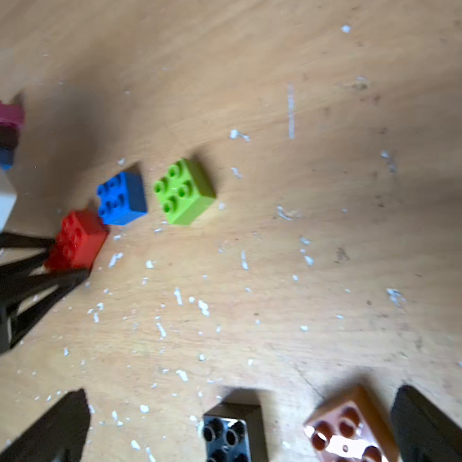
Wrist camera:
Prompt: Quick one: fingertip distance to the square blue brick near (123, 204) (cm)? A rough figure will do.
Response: Estimated at 19 centimetres.

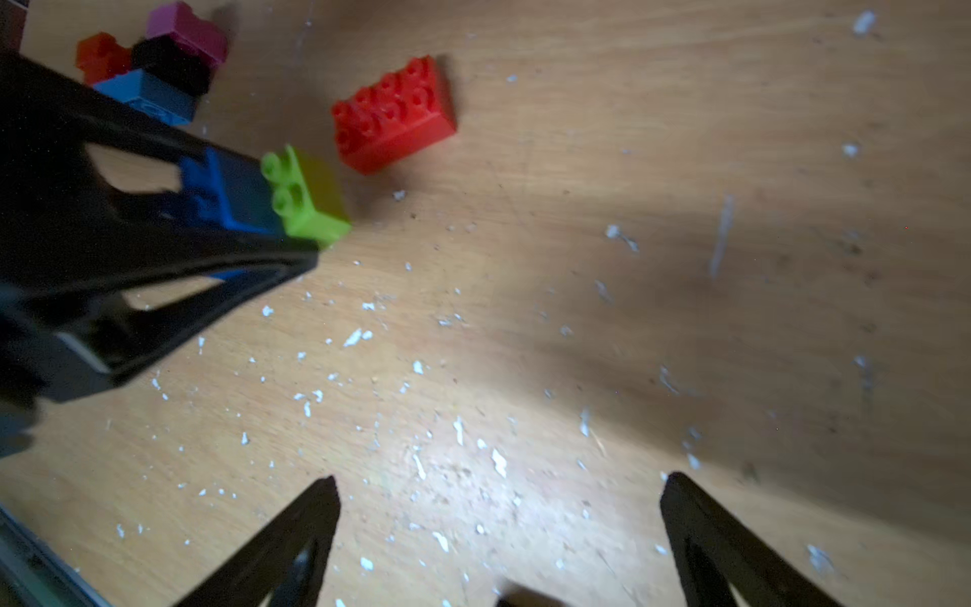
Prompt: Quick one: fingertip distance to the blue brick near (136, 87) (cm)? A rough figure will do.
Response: Estimated at 33 centimetres.

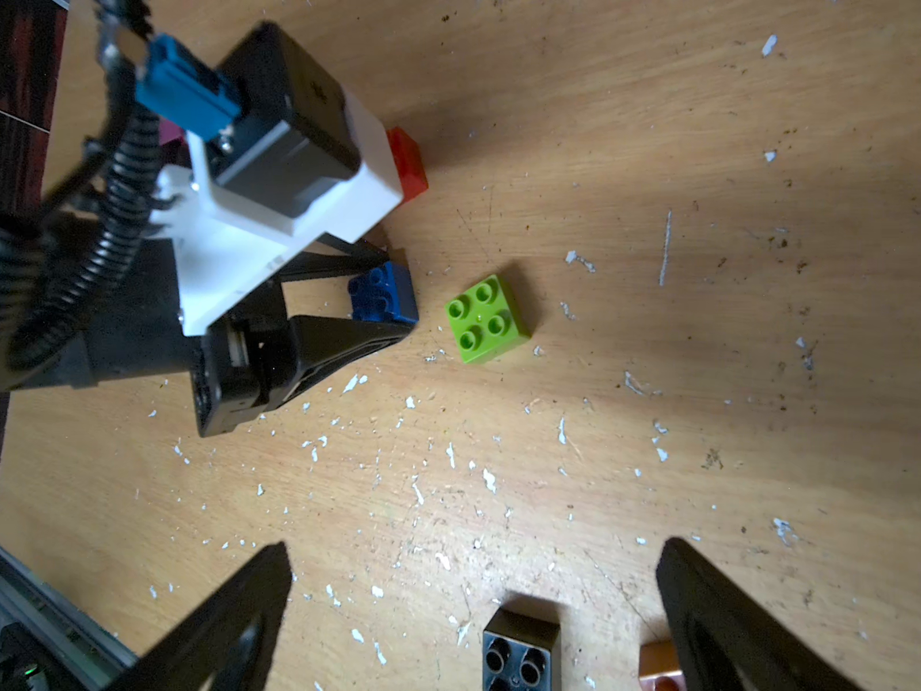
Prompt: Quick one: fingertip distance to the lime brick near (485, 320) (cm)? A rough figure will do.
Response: Estimated at 11 centimetres.

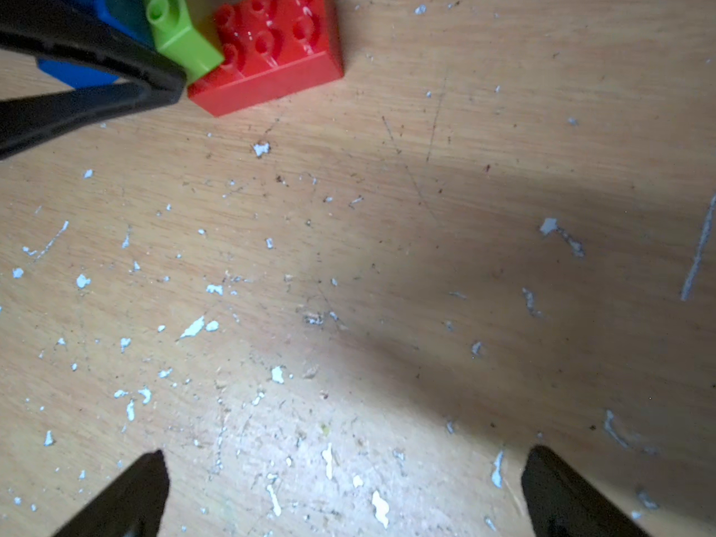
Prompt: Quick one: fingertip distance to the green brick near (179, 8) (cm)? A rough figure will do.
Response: Estimated at 15 centimetres.

